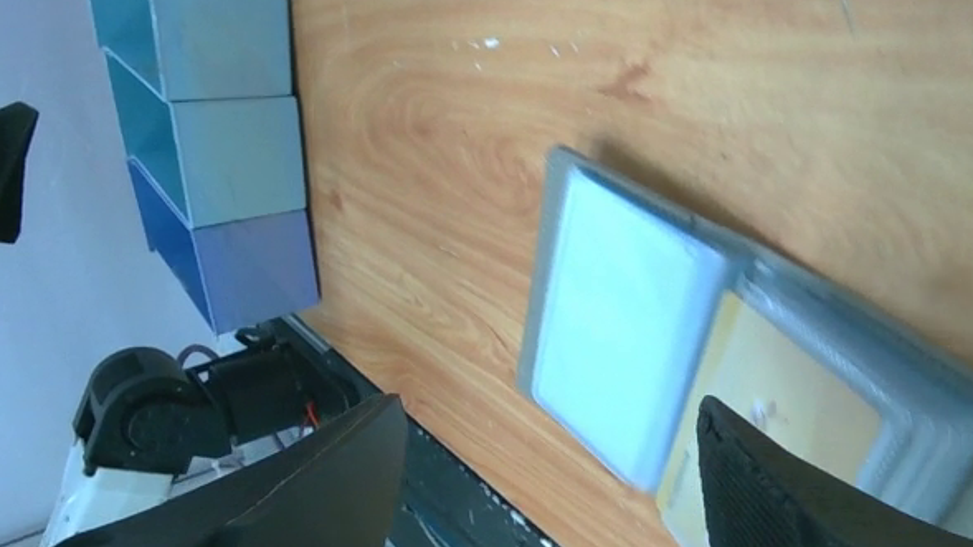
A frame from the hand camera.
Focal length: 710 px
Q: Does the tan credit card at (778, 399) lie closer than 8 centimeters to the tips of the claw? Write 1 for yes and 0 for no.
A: 1
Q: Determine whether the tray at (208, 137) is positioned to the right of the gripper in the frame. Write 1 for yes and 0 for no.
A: 0
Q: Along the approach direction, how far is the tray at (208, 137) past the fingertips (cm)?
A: 25.7
